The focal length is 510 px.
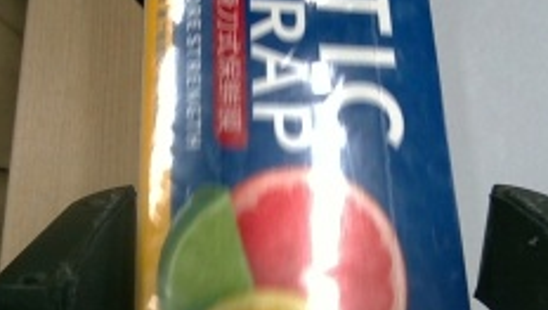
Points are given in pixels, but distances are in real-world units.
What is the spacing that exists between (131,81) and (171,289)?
0.496 ft

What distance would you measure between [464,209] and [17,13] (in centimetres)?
19.4

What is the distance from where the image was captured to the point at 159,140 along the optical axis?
7.2cm

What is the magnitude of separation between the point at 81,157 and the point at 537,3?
0.20 metres

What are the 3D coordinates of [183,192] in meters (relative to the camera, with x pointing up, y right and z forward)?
(-0.005, -0.013, 0.072)

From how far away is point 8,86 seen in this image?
0.21 metres

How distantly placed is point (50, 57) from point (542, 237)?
18.9 cm

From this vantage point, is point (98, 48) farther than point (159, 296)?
Yes

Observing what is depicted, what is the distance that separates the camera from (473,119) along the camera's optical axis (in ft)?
0.65

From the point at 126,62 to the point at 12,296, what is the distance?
155 mm

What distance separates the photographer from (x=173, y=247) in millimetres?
71

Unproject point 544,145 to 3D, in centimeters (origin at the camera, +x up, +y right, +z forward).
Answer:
(0.3, 10.4, 19.6)

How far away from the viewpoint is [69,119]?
0.20 m

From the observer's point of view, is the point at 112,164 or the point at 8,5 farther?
the point at 8,5

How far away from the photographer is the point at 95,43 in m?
0.21

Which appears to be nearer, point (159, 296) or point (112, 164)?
point (159, 296)

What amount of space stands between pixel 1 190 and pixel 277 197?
5.89 inches

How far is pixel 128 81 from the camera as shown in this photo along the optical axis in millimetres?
206

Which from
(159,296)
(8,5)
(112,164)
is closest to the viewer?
(159,296)

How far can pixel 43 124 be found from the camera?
7.79 inches

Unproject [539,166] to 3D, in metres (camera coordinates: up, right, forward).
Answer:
(-0.005, 0.101, 0.193)

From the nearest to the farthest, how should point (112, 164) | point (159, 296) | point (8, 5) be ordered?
1. point (159, 296)
2. point (112, 164)
3. point (8, 5)

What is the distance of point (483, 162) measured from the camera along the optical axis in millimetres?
192
